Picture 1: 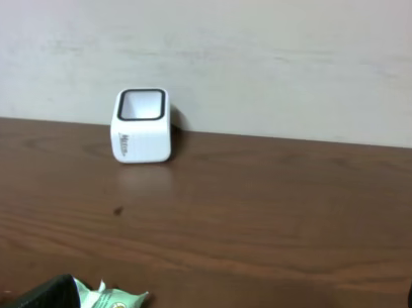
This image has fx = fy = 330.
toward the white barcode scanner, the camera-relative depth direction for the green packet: farther
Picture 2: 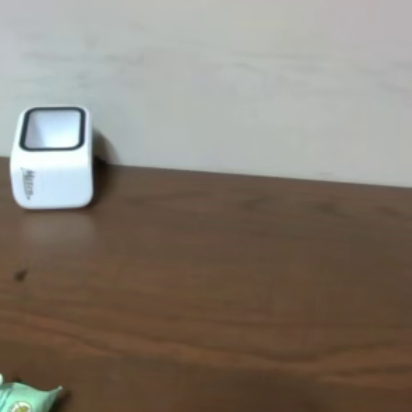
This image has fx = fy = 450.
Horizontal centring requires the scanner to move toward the right.
